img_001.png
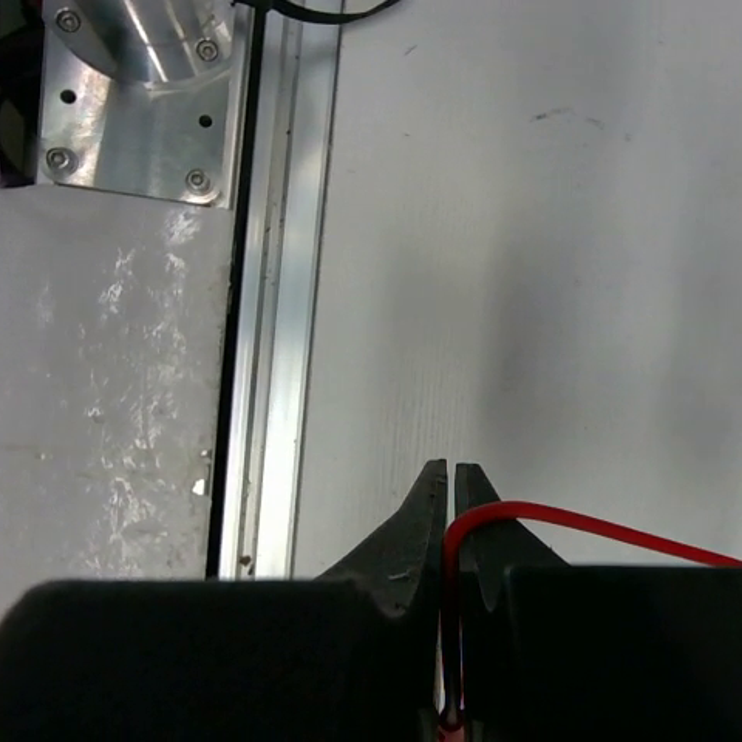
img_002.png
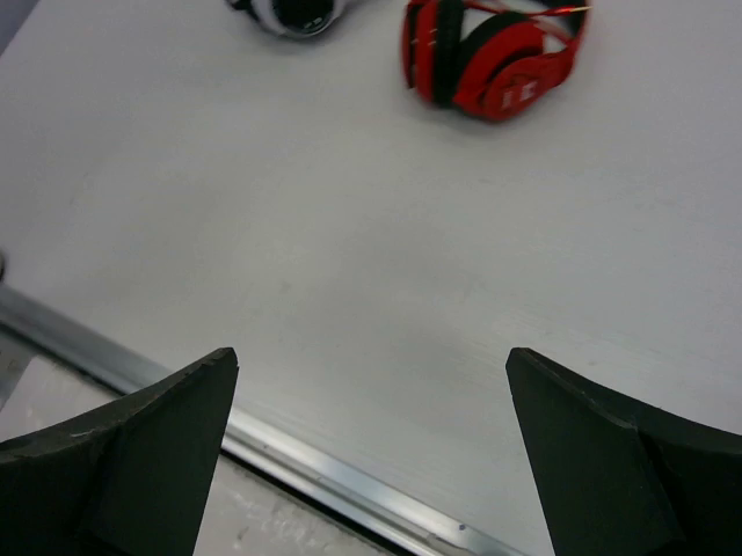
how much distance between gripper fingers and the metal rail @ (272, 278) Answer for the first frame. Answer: 205 millimetres.
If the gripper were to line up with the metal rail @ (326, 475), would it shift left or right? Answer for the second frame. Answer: Left.
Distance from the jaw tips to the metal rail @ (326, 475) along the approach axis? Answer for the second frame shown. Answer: 45 millimetres.
